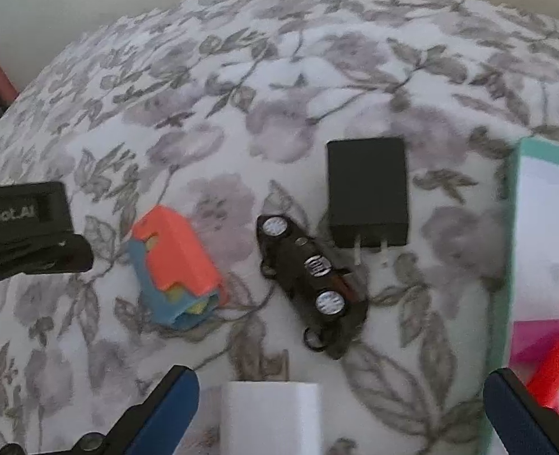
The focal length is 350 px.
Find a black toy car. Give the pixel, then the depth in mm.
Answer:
(312, 281), 137 mm

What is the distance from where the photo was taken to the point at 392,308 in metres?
0.15

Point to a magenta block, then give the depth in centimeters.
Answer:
[539, 338], 11.4 centimeters

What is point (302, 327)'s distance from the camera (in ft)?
0.53

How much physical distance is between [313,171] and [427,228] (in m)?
0.08

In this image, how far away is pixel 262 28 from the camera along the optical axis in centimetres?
33.4

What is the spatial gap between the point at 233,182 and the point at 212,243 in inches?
1.73

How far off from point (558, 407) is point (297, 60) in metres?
0.29

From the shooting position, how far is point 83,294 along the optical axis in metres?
0.21

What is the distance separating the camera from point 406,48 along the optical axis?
0.25m

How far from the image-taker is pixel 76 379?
0.587 feet

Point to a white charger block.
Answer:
[273,433]

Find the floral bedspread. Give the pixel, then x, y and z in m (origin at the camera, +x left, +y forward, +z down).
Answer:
[332, 58], at (-0.039, 0.265, -0.144)

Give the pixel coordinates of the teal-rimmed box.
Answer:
(500, 321)

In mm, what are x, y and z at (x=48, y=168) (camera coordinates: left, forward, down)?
(247, 303, -69)

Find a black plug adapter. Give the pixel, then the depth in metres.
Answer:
(368,192), 0.160 metres

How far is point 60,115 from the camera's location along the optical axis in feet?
1.26

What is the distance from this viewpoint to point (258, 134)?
0.780 ft

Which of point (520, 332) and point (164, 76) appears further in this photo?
point (164, 76)

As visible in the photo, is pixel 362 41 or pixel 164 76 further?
pixel 164 76

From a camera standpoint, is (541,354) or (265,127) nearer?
(541,354)

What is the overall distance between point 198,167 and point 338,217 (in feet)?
0.40

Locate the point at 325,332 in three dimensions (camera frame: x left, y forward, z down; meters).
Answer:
(-0.018, 0.135, 0.043)
